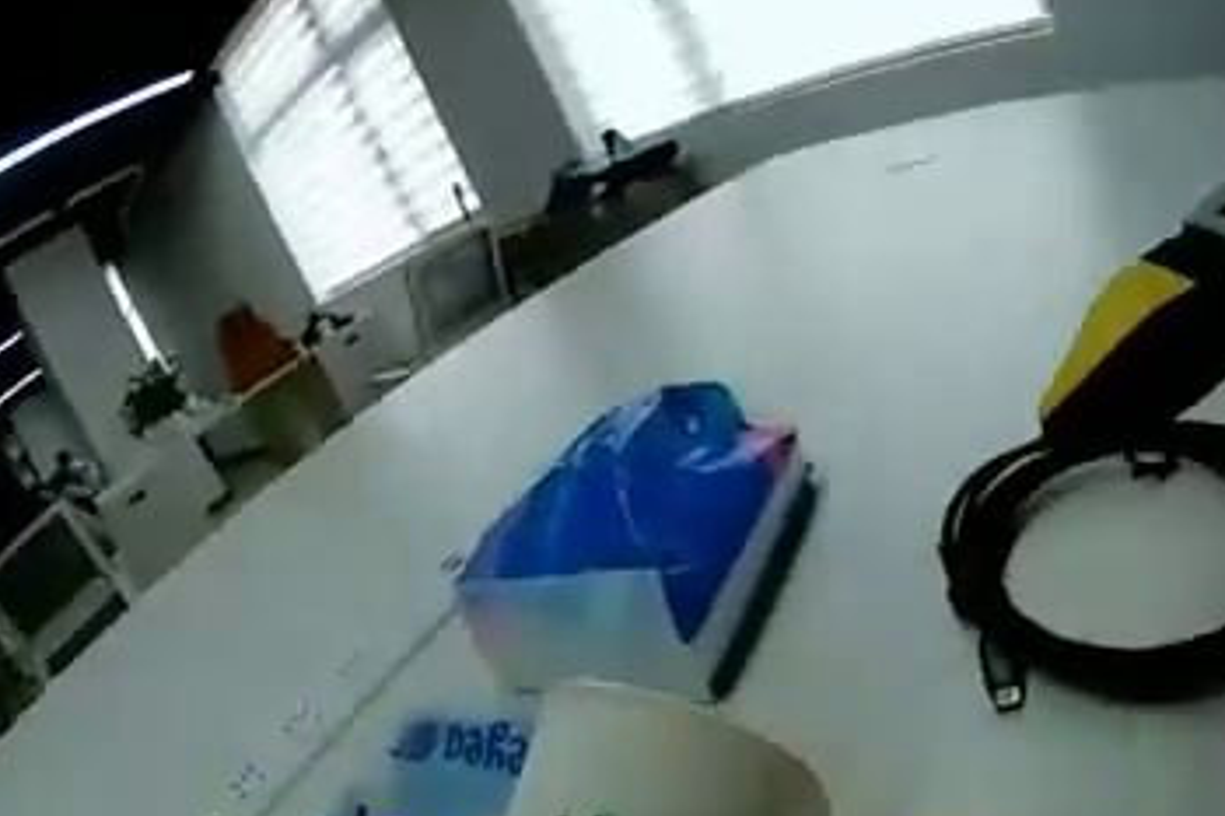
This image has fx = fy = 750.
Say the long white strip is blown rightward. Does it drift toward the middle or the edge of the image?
The middle
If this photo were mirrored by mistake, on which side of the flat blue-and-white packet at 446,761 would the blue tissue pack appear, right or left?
Left
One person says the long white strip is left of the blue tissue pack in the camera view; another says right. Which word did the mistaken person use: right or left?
Right
